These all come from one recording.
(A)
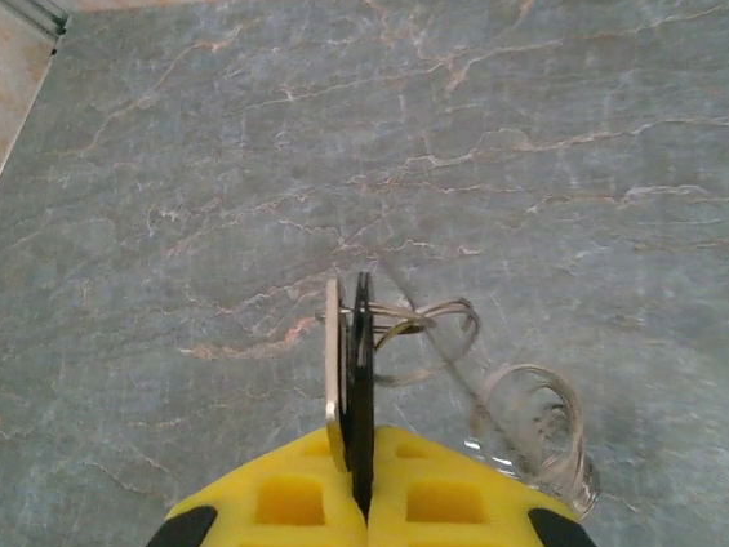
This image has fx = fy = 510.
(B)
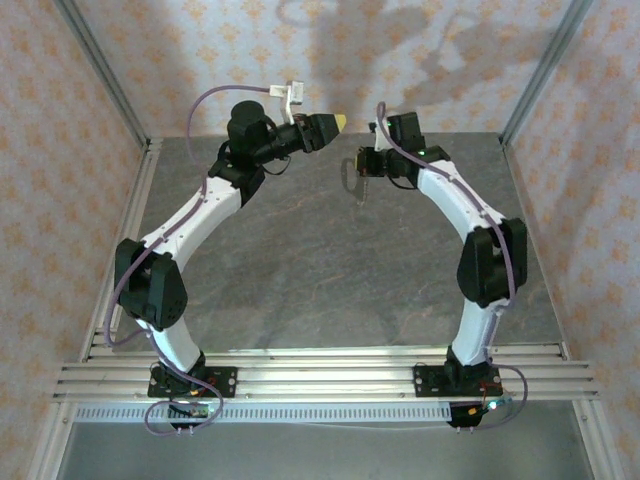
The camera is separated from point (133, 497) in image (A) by three hundred fifty-six millimetres.
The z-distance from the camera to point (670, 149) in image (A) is two hundred sixty-four millimetres.
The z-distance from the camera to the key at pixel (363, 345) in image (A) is seventy-five millimetres.
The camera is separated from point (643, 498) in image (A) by two hundred twenty-nine millimetres.
